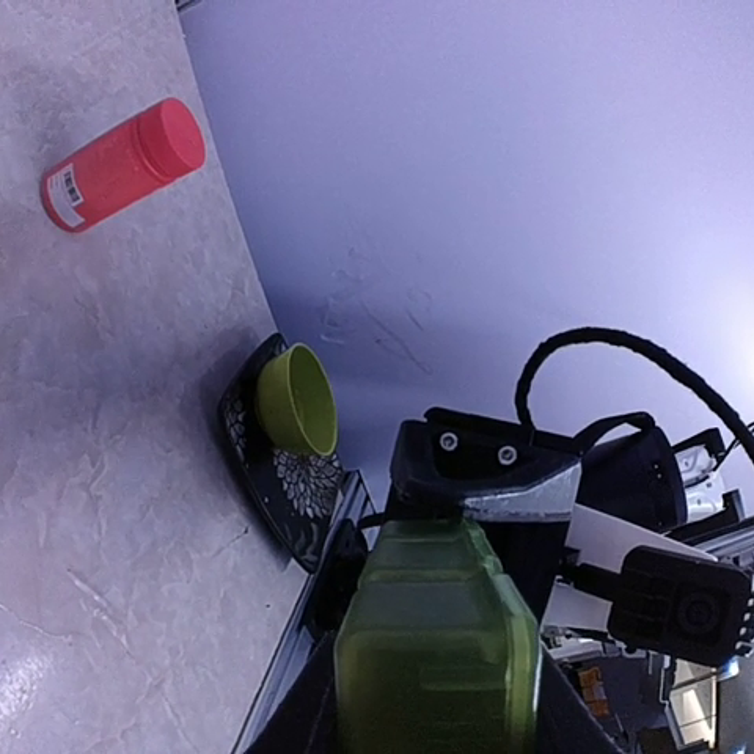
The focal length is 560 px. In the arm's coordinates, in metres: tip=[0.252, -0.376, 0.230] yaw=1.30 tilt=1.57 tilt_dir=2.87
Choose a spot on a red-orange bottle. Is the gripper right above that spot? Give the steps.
Red-orange bottle: at (157, 145)
Going straight down, the gripper lands: left of the image
Gap right in the image ≈ -0.134 m (measured parallel to the ground, though from here the point appears right of the landing spot)
Gap up in the image ≈ 0.250 m
Image right, in the arm's axes = (cos(yaw), sin(yaw)) = (cos(1.30), sin(1.30)) = (0.267, 0.964)
Image up, in the arm's axes = (-sin(yaw), cos(yaw)) = (-0.964, 0.267)
Move = gap right × image right + gap up × image up = -0.134 × (0.267, 0.964) + 0.250 × (-0.964, 0.267) = (-0.277, -0.062) m
Goal = tip + move = (0.252, -0.376) + (-0.277, -0.062) = (-0.025, -0.438) m
Length of the move = √((-0.277)² + (-0.062)²) = 0.284 m
Lined up (within 0.02 m)? 0.284 ≥ 0.02, so no
